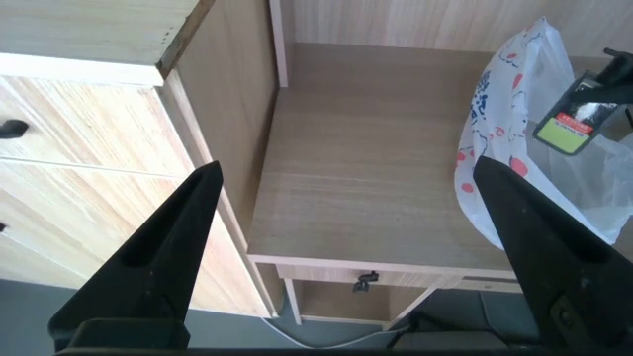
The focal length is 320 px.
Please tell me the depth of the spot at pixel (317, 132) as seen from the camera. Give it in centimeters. Roughly 54.5 centimeters
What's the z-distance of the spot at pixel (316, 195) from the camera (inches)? Roughly 18.8 inches
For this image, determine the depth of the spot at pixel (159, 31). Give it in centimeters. Roughly 26.0 centimeters
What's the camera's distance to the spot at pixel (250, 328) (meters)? Roughly 1.027 meters
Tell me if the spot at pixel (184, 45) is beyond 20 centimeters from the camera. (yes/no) Yes
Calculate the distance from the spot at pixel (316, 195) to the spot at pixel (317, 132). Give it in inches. Roughly 4.8 inches
